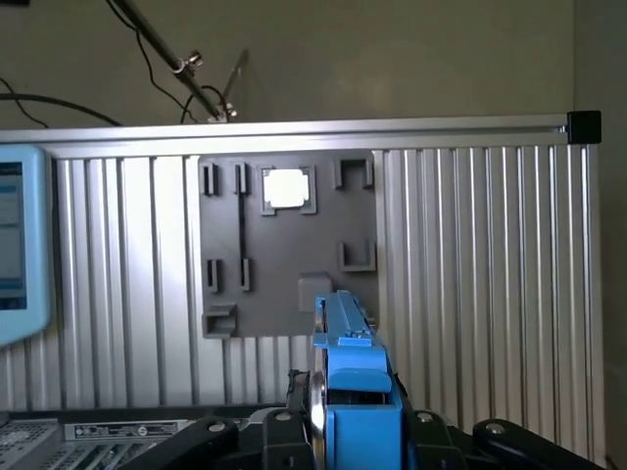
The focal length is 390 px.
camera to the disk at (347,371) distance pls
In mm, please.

The disk at (347,371) appears at a camera distance of 104 mm.

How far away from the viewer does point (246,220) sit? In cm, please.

Point (246,220) has a depth from the camera of 45.2 cm.

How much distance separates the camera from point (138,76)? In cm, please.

Point (138,76) has a depth from the camera of 129.6 cm.

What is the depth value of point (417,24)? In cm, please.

In camera coordinates, point (417,24) has a depth of 129.4 cm.

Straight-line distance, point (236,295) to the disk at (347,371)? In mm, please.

A string stretched from point (236,295) to the disk at (347,371) would measure 365 mm.

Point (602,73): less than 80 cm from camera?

no

